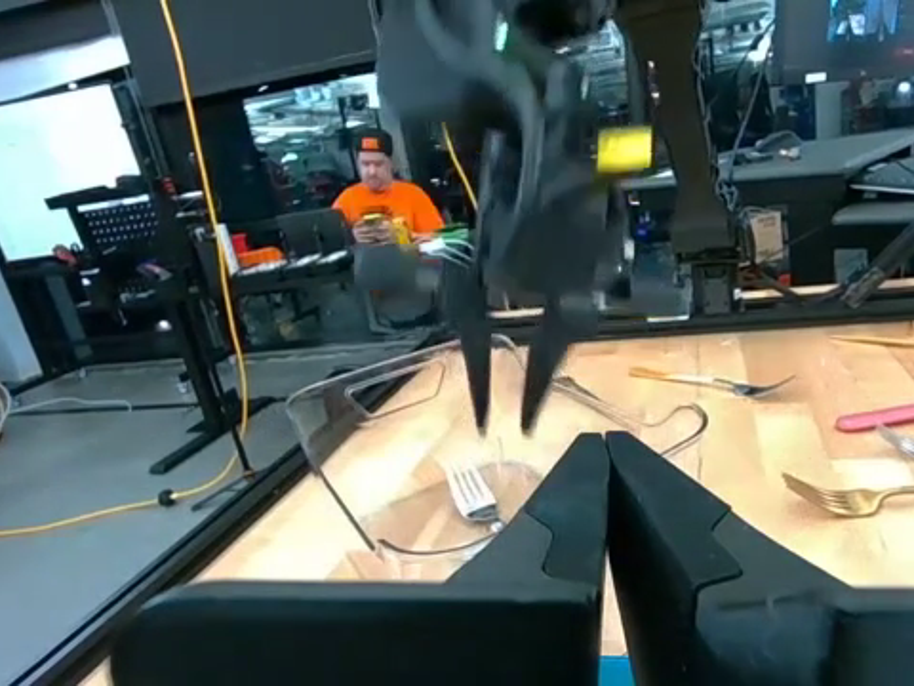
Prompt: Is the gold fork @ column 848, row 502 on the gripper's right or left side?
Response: It's right for the gold fork @ column 848, row 502.

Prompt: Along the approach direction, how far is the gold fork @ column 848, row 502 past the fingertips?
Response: Something like 0.236 metres.

